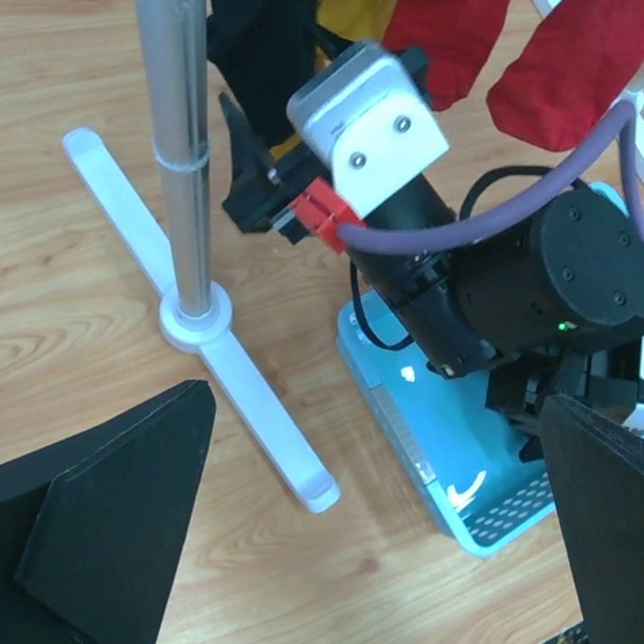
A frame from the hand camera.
Q: how far are the fingertips from the red sock at (555, 91)? Give it in cm. Answer: 31.0 cm.
